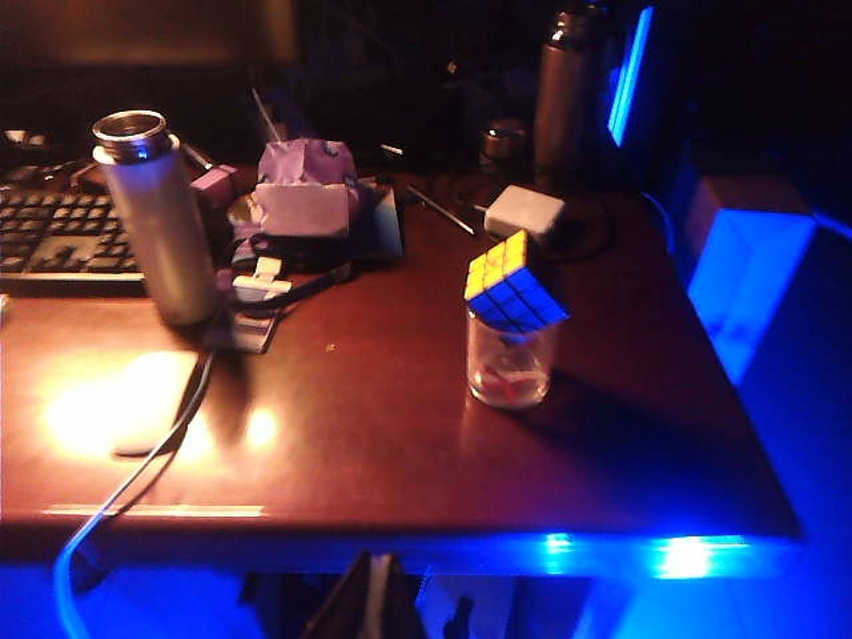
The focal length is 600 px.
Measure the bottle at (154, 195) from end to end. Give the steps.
Real size ≈ 20.4 cm
Edge pixels: (122, 113), (204, 319)
Apparent size = √((204 - 122)² + (319 - 113)²) = 222 px
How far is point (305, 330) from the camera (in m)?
0.610
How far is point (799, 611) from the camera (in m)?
1.174
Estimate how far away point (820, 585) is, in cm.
121.6
